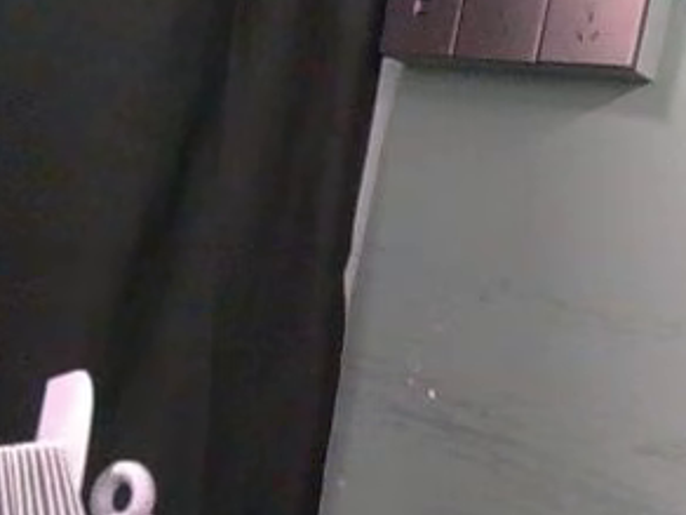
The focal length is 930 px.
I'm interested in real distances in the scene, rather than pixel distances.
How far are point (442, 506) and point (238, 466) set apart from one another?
0.658 feet

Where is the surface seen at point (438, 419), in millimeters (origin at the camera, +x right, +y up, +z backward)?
(85, -146, -821)

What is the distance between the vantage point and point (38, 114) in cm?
77.5

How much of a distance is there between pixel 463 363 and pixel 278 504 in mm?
226

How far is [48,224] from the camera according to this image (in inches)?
31.33

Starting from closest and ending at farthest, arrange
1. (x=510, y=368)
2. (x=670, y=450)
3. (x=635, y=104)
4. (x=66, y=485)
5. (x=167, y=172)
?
(x=66, y=485)
(x=670, y=450)
(x=635, y=104)
(x=510, y=368)
(x=167, y=172)

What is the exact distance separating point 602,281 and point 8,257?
47.3 cm

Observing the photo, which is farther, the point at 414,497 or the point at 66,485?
the point at 414,497

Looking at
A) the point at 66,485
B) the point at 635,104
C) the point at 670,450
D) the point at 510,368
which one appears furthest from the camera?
the point at 510,368

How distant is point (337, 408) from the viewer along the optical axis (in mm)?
907

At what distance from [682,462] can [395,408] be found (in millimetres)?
286

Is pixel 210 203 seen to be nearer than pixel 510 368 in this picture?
No

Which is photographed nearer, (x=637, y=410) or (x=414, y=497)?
(x=637, y=410)

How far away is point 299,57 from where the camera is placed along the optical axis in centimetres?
84.7

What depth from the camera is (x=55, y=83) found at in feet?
2.54

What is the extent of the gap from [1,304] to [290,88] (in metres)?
0.30

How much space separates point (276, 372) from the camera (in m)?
0.88

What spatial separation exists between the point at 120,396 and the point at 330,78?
33.7 centimetres

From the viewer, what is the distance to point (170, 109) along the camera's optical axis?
82.0 cm

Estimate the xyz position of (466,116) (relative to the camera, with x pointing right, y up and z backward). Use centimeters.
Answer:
(11.1, 12.4, -83.1)

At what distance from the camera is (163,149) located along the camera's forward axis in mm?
824

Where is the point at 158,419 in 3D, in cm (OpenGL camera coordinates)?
(-16.5, -14.9, -86.7)

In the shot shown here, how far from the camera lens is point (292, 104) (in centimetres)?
85.1
